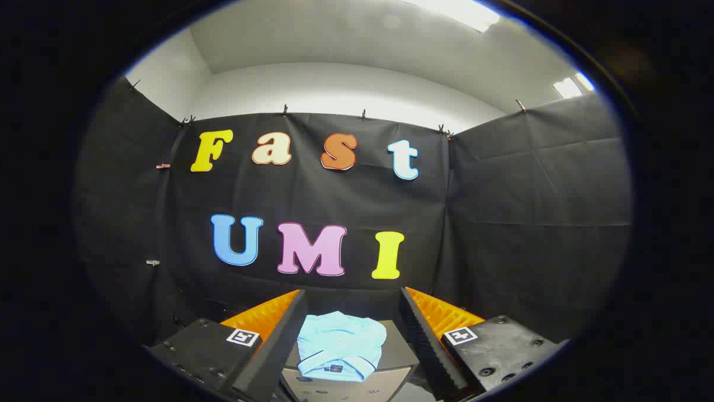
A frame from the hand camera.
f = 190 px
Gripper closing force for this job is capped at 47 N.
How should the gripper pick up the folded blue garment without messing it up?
Grip it gently through all its layers and lift slowly so it stays folded.
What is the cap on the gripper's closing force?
47 N
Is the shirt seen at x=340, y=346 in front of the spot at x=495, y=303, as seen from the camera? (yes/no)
Yes.
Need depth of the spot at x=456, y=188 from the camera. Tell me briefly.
About 102.3 cm from the camera.
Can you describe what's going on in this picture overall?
A gripper with two jaws points toward a folded light blue garment resting on a box-like surface. Behind it, black cloth hangs like a curtain, decorated with large colourful letters. A pale wall and ceiling lights show above the cloth.
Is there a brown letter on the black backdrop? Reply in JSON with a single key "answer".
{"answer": "yes"}
